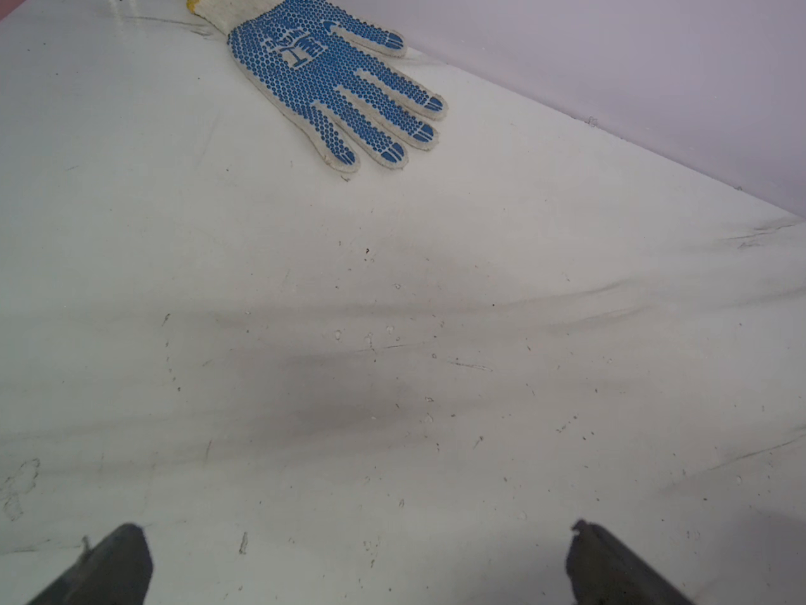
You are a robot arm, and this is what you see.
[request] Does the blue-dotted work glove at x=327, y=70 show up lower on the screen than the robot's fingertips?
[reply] No.
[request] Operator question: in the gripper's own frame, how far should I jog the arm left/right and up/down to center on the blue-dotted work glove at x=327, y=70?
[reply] Left by 33 mm; up by 91 mm.
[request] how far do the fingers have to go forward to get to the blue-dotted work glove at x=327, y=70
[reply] About 334 mm.
